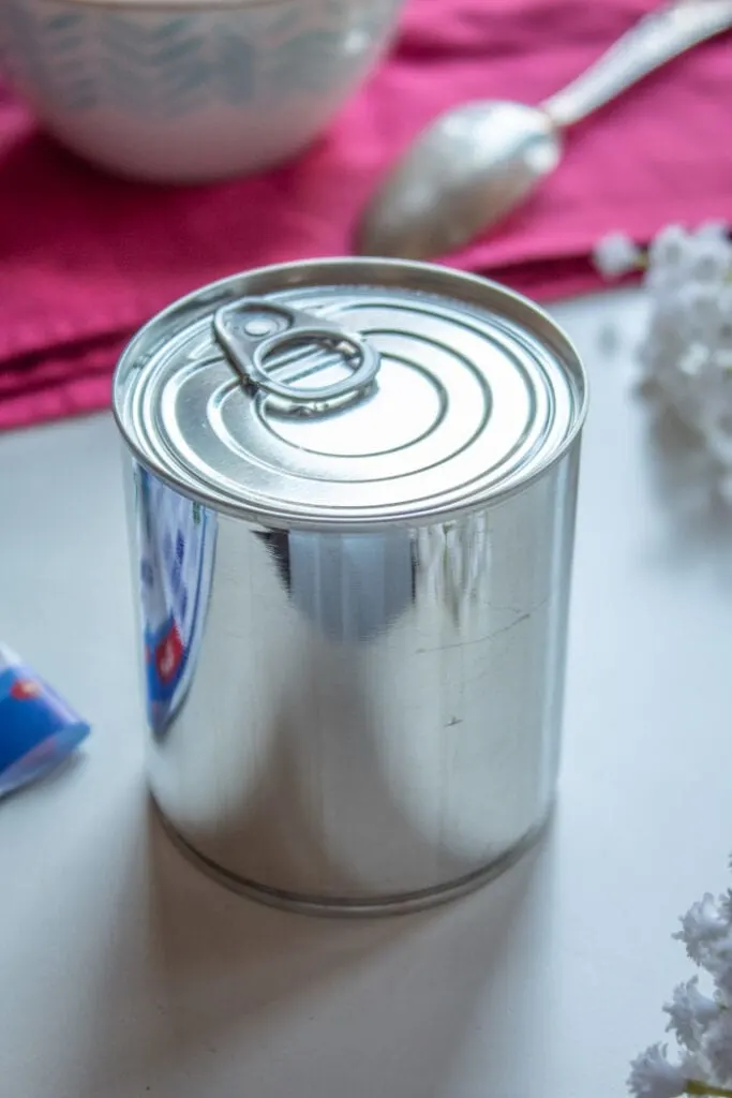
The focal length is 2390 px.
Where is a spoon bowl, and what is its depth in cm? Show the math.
Location: (460, 179)
Edge pixels: (359, 249), (548, 116)
Size in pixels = √((548 − 359)² + (249 − 116)²) = 231 px
Physical size ≈ 5.2 cm
Distance = focal length × physical size ÷ size in pixels = 2390 × 5.2 ÷ 231 = 53.8 cm
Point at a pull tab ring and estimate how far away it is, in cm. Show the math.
Location: (286, 332)
Edge pixels: (214, 322), (374, 376)
Size in pixels = √((374 − 214)² + (376 − 322)²) = 169 px
Physical size ≈ 2.7 cm
Distance = focal length × physical size ÷ size in pixels = 2390 × 2.7 ÷ 169 = 38.2 cm
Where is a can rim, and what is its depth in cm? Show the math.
Location: (349, 277)
Edge pixels: (117, 373), (586, 377)
Size in pixels = √((586 − 117)² + (377 − 373)²) = 469 px
Physical size ≈ 7.6 cm
Distance = focal length × physical size ÷ size in pixels = 2390 × 7.6 ÷ 469 = 38.7 cm
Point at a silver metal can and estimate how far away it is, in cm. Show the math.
Location: (352, 576)
Edge pixels: (347, 260), (356, 909)
Size in pixels = √((356 − 347)² + (909 − 260)²) = 649 px
Physical size ≈ 9.9 cm
Distance = focal length × physical size ÷ size in pixels = 2390 × 9.9 ÷ 649 = 36.5 cm
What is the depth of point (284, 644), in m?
0.350
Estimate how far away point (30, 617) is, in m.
0.437
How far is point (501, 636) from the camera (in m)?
0.359
